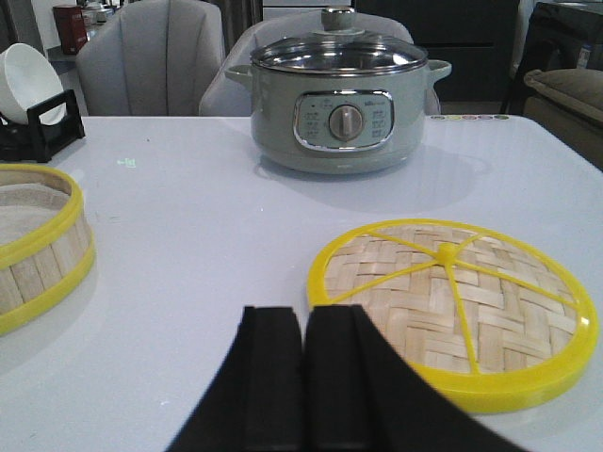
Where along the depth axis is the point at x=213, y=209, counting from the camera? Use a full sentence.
The z-distance from the camera to the point at x=213, y=209 is 54.2 centimetres.
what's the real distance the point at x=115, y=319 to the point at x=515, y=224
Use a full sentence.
The 3D distance between the point at x=115, y=319 and the point at x=515, y=224 comes to 40.7 centimetres.
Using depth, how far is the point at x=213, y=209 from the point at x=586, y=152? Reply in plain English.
Straight-line distance, the point at x=213, y=209 to the point at x=586, y=152: 115.3 centimetres.
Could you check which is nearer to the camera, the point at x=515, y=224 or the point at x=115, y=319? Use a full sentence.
Of the point at x=515, y=224 and the point at x=115, y=319, the one in front from the camera's view is the point at x=115, y=319.
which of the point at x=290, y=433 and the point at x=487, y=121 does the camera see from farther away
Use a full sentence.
Comparing the point at x=290, y=433 with the point at x=487, y=121, the object at greater depth is the point at x=487, y=121.
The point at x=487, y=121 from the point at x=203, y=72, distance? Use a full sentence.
The distance separating the point at x=487, y=121 and the point at x=203, y=72 is roughly 89.7 centimetres.
